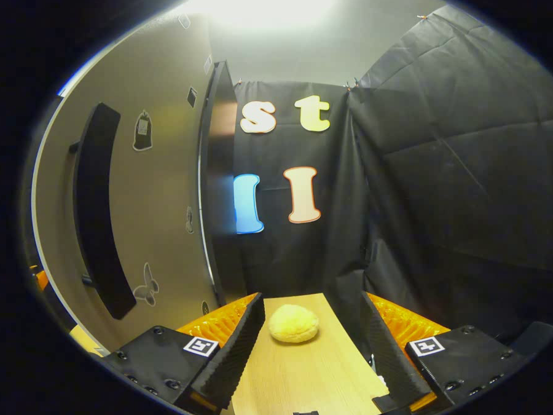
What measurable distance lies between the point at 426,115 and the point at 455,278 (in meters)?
0.595

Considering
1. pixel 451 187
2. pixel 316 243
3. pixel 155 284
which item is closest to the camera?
pixel 155 284

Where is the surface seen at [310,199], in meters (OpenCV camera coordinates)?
(0.162, -0.044, 0.929)

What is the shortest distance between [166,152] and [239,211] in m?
0.597

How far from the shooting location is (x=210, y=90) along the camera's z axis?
37.7 centimetres

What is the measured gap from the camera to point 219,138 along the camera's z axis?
0.476 meters

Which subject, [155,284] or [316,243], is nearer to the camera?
[155,284]

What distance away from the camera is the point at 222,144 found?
520 mm

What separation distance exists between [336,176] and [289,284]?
0.661 m

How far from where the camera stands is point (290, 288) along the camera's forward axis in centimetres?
88.9

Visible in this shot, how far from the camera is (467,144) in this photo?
0.960 feet

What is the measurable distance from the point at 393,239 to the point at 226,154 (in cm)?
75.1

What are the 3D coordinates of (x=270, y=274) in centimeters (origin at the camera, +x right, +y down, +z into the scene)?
(-3.9, 35.5, 87.8)

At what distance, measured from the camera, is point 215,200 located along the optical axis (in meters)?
0.448

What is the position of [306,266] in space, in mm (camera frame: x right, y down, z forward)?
(138, 325, 906)

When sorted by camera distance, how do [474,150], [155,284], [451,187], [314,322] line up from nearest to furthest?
[155,284] < [474,150] < [451,187] < [314,322]

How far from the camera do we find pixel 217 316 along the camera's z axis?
0.101 m

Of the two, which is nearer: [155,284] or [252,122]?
[155,284]

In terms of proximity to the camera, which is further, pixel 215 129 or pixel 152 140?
pixel 215 129

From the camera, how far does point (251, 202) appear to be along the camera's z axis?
0.849 meters

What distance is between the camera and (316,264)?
2.996ft

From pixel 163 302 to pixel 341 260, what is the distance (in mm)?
885

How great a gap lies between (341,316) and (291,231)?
587 mm
